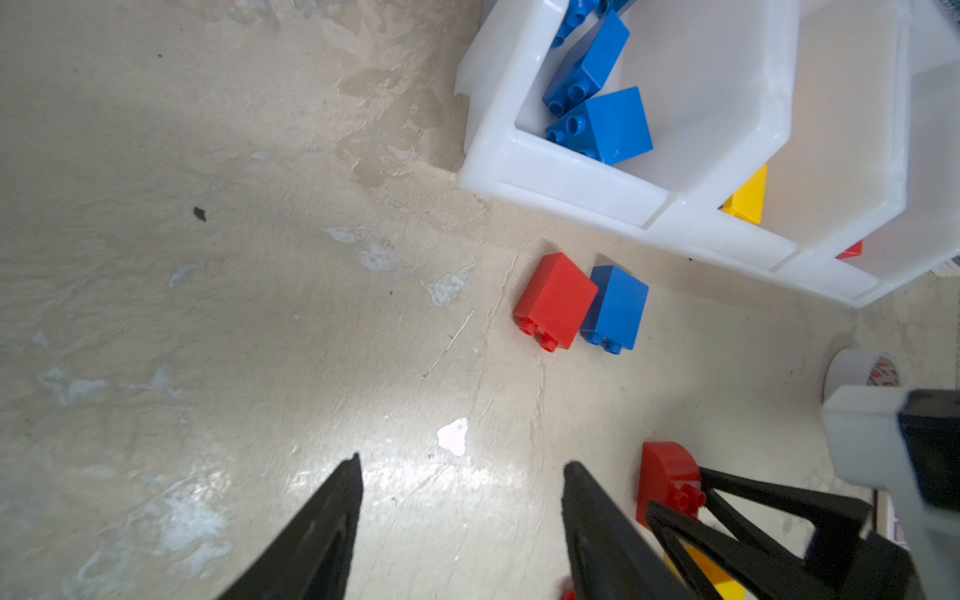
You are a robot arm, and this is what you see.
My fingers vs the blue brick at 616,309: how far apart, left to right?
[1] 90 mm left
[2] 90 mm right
2

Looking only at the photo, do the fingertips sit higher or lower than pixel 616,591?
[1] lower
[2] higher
2

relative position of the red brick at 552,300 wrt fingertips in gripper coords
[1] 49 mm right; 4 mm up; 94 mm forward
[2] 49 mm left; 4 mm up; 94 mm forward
1

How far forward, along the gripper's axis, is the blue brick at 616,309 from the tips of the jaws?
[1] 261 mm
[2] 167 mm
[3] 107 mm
3

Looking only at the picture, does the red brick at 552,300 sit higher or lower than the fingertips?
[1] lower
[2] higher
2

